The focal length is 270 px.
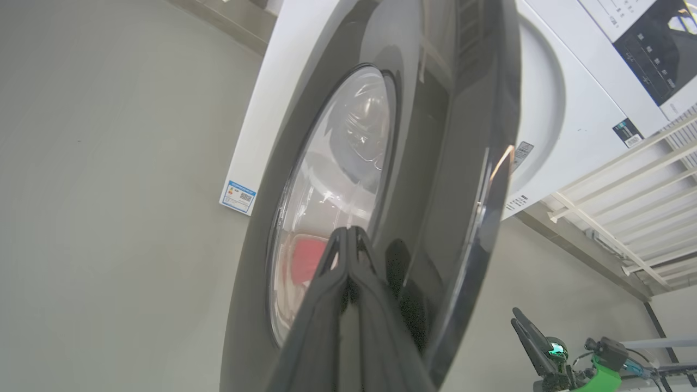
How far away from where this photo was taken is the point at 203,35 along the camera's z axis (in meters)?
1.026

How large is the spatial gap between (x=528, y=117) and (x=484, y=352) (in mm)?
867

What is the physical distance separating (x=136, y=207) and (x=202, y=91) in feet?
1.500

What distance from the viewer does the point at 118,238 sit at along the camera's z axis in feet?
1.939

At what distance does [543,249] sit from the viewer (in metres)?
1.477

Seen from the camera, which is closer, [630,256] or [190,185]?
[190,185]

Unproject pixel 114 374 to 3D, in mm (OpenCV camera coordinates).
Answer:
(-444, 352, 471)

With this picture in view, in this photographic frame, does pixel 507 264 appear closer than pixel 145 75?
No

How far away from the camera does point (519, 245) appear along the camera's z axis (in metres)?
1.389

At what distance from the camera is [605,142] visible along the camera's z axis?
44.5 centimetres

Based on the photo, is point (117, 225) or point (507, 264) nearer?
point (117, 225)

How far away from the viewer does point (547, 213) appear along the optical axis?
1.583 m

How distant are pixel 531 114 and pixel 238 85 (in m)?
0.946

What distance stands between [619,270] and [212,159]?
7.893 feet

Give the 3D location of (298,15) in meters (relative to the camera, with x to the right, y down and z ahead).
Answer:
(-0.073, -0.255, 0.385)

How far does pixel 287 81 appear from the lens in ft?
1.476

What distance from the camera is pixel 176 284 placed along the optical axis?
0.601m

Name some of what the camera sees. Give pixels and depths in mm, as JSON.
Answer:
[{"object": "white rack", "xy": [625, 218], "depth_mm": 1473}, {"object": "blue label sticker", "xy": [238, 196], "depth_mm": 714}]
